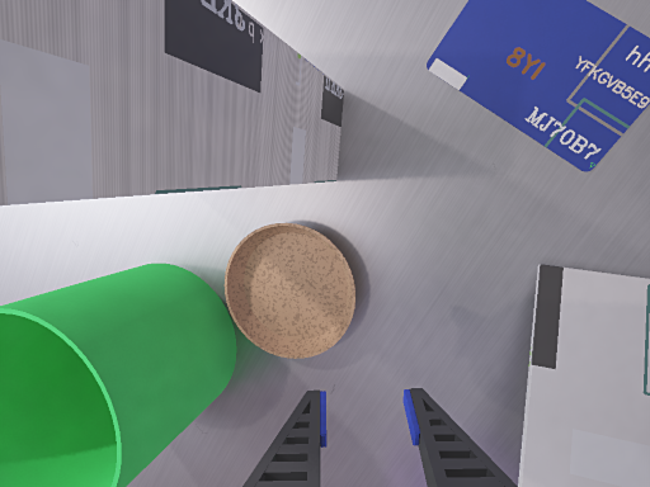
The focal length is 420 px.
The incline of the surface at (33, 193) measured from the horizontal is 90°.
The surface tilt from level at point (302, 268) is 0°.
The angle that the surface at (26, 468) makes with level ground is 90°.
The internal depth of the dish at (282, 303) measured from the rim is 1 centimeter.
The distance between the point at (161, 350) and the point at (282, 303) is 7 centimeters.
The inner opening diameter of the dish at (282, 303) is 7 centimeters.
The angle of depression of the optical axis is 71°.
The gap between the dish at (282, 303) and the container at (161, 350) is 1 centimeter.
